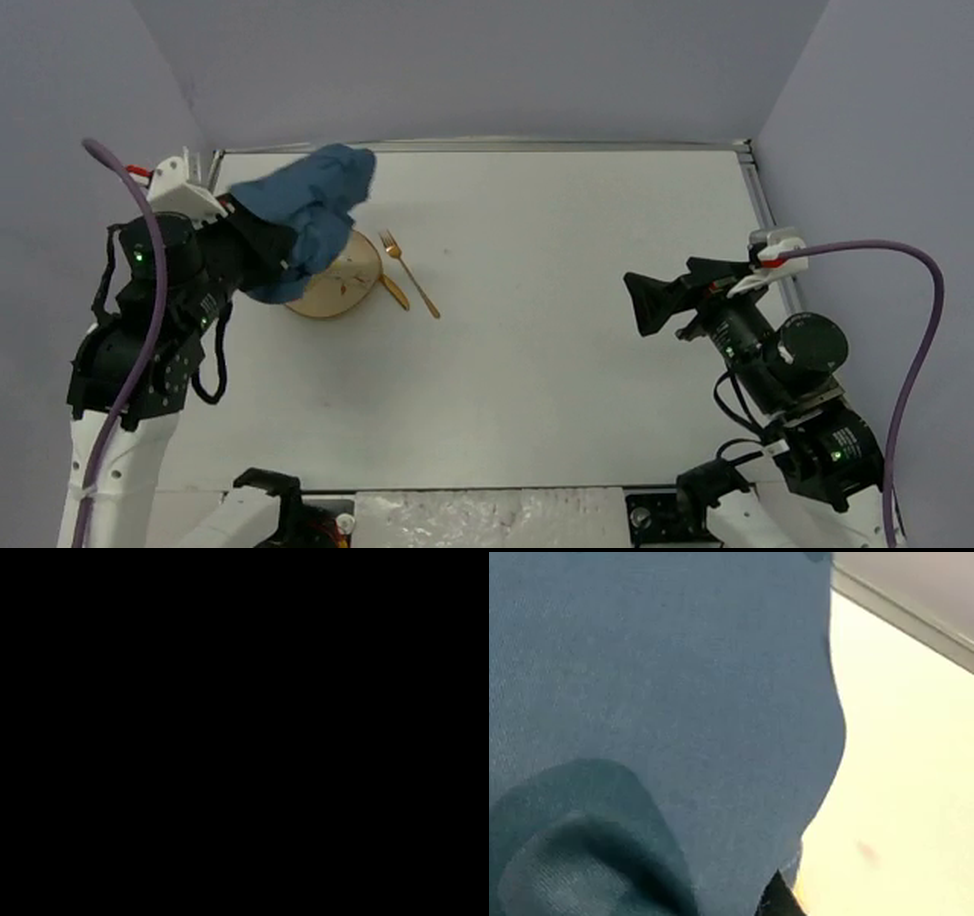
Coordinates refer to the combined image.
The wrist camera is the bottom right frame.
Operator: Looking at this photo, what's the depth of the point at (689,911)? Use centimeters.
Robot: The point at (689,911) sits about 10.4cm away.
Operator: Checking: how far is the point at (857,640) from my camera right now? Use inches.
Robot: Estimated at 26.7in.
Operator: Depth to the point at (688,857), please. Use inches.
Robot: 4.3in, roughly.
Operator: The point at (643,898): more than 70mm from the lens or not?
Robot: Yes
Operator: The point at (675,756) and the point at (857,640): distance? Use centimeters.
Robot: Estimated: 58.3cm.
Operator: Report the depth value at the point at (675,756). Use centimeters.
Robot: The camera is 12.2cm from the point at (675,756).
